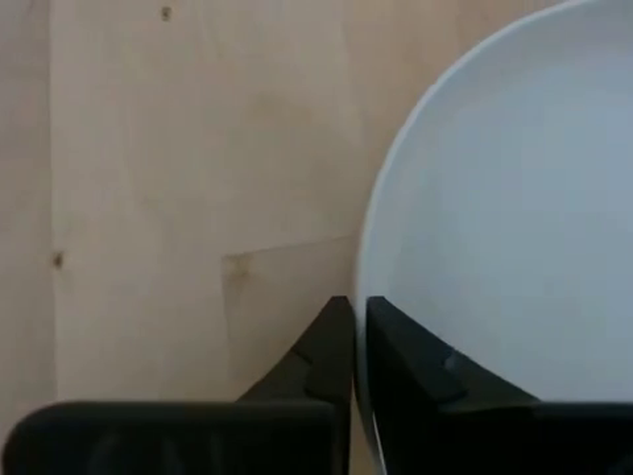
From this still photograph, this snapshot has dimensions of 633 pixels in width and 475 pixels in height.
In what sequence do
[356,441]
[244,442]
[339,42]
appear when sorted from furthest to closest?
1. [339,42]
2. [356,441]
3. [244,442]

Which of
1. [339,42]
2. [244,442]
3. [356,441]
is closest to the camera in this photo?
[244,442]

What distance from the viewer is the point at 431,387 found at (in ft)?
0.202

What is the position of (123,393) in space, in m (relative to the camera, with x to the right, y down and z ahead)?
(-0.048, 0.038, 0.104)

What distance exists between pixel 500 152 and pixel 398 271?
43mm

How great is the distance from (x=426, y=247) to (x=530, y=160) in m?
0.038

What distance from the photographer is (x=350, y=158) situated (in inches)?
4.62

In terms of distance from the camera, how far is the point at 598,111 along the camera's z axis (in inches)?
4.68

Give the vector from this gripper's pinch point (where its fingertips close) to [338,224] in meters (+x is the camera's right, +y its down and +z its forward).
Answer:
(-0.004, -0.022, 0.004)

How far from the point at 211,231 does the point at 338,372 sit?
6.1cm

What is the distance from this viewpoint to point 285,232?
0.113 meters

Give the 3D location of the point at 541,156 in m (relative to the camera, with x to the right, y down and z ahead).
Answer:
(0.062, -0.022, 0.117)

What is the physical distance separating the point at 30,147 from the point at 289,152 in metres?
0.073

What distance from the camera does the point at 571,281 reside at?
11.4 centimetres

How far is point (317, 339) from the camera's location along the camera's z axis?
79 millimetres

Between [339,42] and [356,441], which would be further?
[339,42]

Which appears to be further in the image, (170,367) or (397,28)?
(397,28)

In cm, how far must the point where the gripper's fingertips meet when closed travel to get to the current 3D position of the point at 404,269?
1.7

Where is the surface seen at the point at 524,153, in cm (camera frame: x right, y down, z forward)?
(5.7, -2.3, 11.7)

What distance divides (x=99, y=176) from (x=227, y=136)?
37 mm

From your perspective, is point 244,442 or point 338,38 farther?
point 338,38

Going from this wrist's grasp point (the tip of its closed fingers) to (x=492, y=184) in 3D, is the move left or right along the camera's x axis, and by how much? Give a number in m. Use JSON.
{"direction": "right", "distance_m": 0.038}

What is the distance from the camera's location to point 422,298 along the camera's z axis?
0.110 m

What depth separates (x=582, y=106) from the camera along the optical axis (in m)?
0.119

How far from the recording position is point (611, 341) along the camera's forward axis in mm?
111

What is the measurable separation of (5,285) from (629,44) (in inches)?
7.12

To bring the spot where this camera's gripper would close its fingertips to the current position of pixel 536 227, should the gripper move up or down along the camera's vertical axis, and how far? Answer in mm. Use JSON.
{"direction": "up", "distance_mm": 22}
